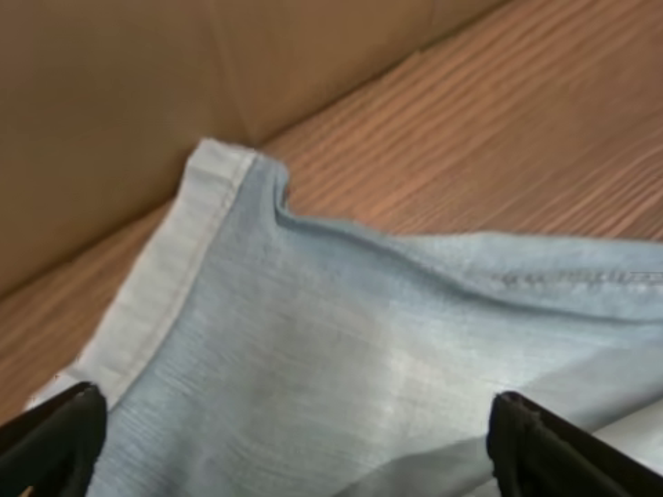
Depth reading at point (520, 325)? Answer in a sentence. Point (520, 325) sits about 230 millimeters away.
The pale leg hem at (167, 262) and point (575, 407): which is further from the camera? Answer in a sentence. My answer is the pale leg hem at (167, 262).
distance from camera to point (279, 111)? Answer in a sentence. Its depth is about 261 millimeters.
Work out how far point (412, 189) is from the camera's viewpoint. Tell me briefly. Estimated at 261 millimeters.
